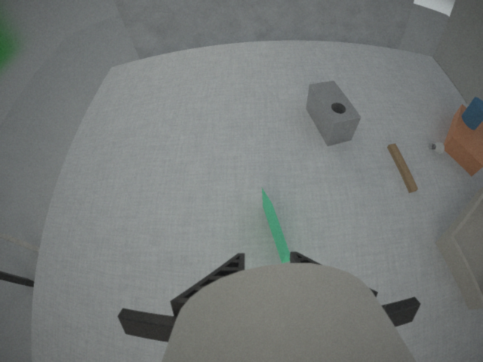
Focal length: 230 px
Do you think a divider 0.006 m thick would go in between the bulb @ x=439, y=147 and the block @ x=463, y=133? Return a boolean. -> true
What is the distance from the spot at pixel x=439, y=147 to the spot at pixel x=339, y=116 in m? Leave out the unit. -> 0.224
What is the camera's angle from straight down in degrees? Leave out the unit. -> 28
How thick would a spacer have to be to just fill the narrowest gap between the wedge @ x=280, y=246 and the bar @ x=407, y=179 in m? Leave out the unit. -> 0.220
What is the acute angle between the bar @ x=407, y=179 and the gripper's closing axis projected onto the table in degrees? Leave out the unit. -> 80
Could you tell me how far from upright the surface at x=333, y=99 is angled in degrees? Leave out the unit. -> 88
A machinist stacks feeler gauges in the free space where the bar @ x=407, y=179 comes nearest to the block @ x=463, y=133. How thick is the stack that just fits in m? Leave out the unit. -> 0.124
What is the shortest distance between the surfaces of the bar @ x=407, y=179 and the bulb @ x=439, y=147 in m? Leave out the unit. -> 0.077
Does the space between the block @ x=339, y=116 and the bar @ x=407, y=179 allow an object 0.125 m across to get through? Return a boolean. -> false
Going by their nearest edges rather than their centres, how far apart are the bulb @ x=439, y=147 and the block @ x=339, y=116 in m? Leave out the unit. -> 0.166
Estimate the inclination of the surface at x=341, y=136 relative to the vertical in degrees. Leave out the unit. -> 0
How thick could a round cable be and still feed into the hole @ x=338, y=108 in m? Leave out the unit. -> 0.024
